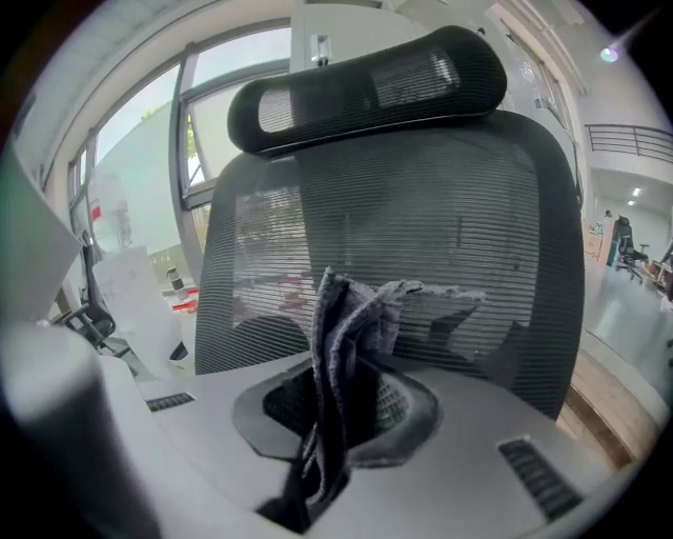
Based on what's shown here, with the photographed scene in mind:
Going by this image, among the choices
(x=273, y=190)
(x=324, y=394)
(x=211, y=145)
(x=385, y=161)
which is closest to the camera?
(x=324, y=394)

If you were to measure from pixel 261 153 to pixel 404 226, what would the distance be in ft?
0.767

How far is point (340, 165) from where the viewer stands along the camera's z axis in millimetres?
171

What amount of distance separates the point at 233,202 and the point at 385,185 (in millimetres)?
235

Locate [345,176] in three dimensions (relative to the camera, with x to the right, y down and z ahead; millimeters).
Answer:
(5, -110, 168)

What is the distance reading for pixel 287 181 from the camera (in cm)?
19.2

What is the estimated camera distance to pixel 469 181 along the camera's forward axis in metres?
0.125

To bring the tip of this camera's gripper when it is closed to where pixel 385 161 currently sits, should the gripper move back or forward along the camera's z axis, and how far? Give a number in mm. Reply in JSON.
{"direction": "forward", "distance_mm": 48}

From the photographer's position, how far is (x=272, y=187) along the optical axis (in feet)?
0.655

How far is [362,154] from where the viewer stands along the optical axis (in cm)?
16.2

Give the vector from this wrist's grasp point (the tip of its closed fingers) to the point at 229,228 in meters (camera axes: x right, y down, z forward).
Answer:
(-0.165, -0.119, 0.107)

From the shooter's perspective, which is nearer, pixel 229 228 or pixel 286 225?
pixel 286 225

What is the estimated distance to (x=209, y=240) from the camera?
0.723 feet

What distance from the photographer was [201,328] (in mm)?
188

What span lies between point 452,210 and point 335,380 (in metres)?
0.166

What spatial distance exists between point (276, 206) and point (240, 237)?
69mm

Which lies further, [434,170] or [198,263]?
[198,263]

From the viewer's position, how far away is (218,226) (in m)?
0.222

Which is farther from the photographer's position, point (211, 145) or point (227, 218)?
point (211, 145)

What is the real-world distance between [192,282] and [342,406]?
4.974 ft

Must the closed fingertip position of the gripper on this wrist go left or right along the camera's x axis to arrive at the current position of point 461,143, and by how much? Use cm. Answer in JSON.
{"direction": "right", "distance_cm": 14.1}

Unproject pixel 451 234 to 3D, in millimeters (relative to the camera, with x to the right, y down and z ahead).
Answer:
(100, -34, 126)

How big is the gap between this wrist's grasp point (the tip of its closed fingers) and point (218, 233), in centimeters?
25.0

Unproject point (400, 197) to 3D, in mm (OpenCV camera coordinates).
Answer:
(59, -74, 146)

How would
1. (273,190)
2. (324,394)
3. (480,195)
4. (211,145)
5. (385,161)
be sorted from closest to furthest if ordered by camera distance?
(324,394) → (480,195) → (385,161) → (273,190) → (211,145)

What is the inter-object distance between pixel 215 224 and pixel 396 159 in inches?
11.38

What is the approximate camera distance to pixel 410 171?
145 millimetres
